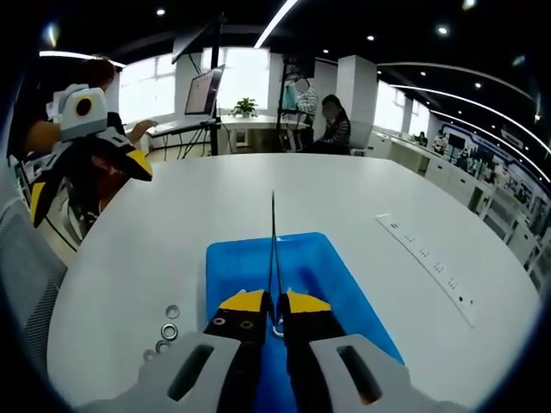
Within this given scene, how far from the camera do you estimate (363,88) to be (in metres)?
3.053

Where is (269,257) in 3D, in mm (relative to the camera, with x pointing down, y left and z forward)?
(50, 8, 186)

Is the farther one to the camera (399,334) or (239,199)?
(239,199)

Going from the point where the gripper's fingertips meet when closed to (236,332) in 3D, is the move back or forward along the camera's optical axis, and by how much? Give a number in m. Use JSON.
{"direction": "back", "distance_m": 0.065}

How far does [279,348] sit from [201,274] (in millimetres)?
121

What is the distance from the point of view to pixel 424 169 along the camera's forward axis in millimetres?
2715

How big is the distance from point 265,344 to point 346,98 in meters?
4.424

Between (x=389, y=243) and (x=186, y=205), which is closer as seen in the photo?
(x=389, y=243)

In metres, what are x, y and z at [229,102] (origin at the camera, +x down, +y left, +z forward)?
(-2.422, 1.065, 3.501)

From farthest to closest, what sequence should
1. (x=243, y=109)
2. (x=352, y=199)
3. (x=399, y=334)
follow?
(x=243, y=109)
(x=352, y=199)
(x=399, y=334)

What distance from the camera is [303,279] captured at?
0.640ft

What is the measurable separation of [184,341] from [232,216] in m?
0.255

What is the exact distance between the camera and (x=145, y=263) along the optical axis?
0.187 meters

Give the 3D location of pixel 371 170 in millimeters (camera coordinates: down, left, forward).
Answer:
(-144, -350, 595)

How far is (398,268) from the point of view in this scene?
0.690 ft

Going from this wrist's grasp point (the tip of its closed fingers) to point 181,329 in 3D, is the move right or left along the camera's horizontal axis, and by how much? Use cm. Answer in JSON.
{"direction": "left", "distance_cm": 9.5}

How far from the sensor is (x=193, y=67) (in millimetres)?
2863

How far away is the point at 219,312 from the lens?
75 mm

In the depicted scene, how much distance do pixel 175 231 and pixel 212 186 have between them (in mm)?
167

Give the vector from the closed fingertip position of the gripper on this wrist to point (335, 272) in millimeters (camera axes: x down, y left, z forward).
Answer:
(-2, -52, 35)

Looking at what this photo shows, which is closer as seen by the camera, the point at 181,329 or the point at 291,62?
the point at 181,329

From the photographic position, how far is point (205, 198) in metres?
0.341

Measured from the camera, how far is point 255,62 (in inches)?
123.75

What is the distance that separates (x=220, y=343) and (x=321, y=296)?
147 mm

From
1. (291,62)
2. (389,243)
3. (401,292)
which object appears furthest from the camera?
(291,62)

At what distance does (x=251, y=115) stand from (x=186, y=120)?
239.7 centimetres

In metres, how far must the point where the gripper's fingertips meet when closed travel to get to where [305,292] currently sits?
0.066
